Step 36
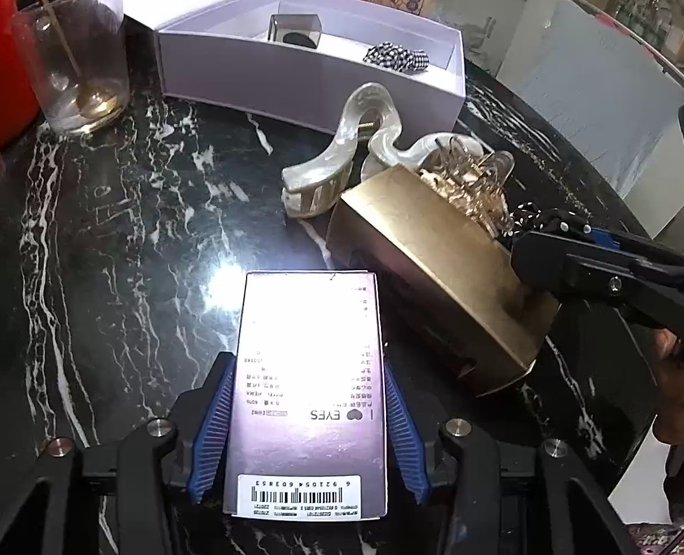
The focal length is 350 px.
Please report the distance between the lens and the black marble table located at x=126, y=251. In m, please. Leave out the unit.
0.146
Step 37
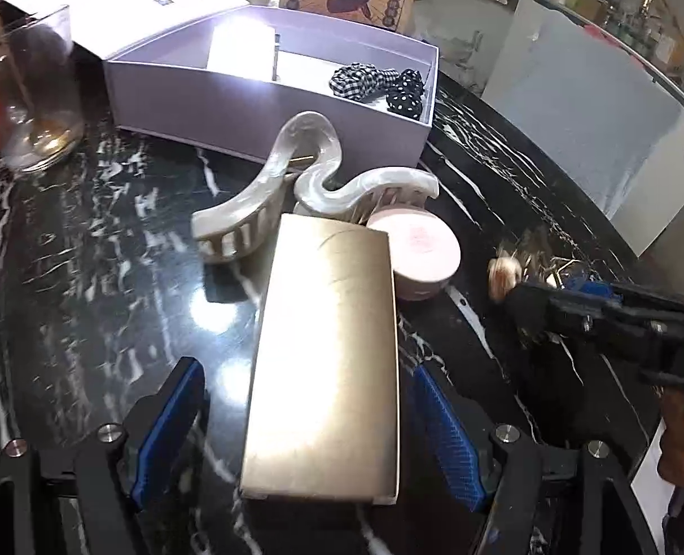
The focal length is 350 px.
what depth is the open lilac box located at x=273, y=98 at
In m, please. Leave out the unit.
0.171
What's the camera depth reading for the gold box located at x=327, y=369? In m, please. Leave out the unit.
0.100
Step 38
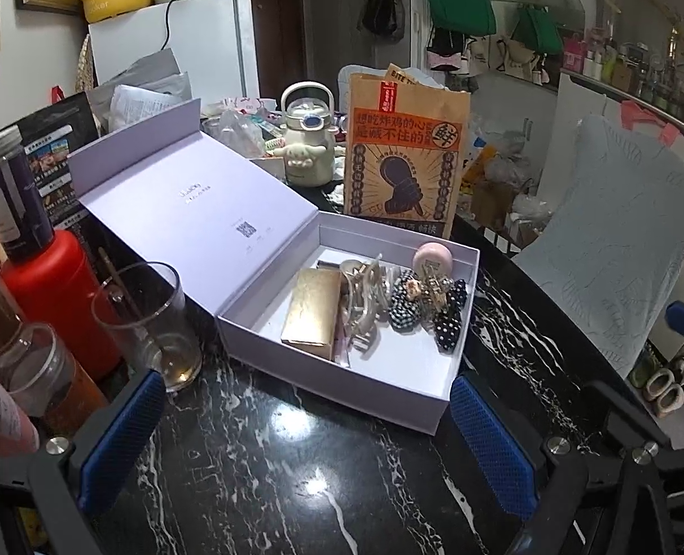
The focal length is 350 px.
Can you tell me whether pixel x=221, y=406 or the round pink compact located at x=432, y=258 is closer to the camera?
pixel x=221, y=406
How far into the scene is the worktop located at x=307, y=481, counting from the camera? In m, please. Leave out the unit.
0.250
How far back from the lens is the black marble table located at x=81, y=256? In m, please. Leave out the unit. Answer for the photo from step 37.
0.142
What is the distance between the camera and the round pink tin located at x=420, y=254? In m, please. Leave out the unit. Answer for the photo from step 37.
0.159
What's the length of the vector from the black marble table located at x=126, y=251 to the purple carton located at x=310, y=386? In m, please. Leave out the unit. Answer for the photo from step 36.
0.113
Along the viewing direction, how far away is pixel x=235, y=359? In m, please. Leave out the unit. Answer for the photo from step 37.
0.134
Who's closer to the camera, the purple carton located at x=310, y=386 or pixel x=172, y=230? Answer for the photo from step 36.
purple carton located at x=310, y=386
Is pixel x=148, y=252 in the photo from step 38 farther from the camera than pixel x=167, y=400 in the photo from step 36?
yes
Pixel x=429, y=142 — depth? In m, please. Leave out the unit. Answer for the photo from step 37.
0.272
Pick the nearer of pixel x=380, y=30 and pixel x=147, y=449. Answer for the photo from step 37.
pixel x=147, y=449
